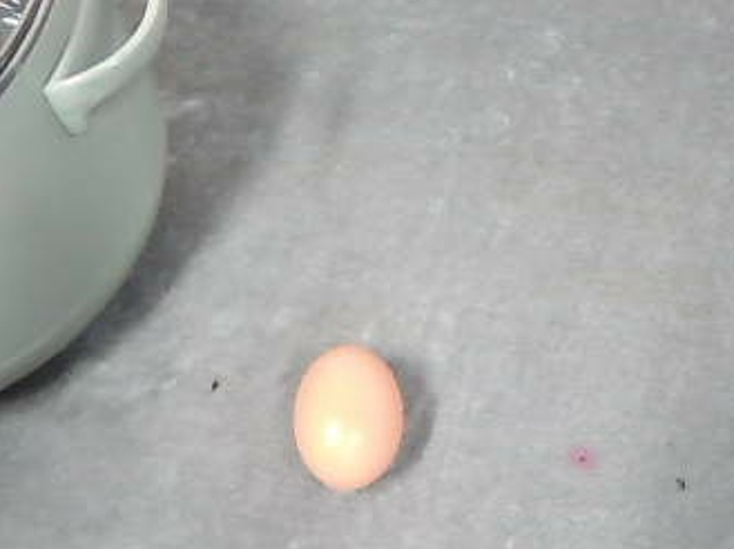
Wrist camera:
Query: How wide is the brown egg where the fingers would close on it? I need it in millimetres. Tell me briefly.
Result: The width of the brown egg is 42 mm.
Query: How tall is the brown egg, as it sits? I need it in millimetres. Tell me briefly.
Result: As it sits, the brown egg is 37 mm tall.
